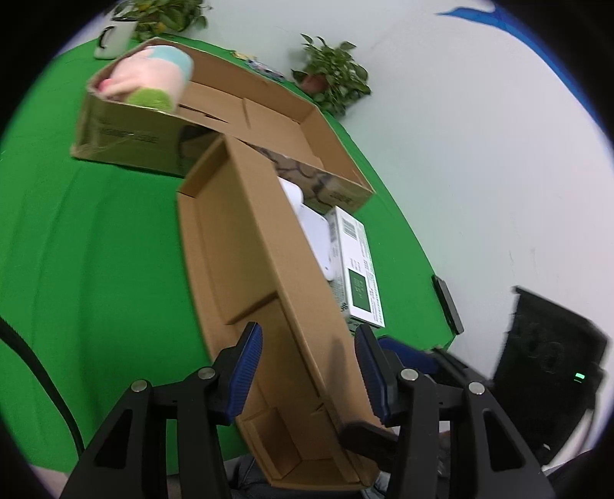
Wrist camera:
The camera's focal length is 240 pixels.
real distance the surface at (309, 69) to the surface at (233, 94):
74 cm
more remote of the surface at (309, 69) and the surface at (233, 94):
the surface at (309, 69)
the surface at (176, 137) distance from viewpoint:
17 cm
how much farther the surface at (259, 113) is than the surface at (377, 436):
35 cm
larger camera distance the surface at (192, 356) or the surface at (451, 265):
the surface at (451, 265)
the surface at (192, 356) / the surface at (451, 265) distance:
75 cm
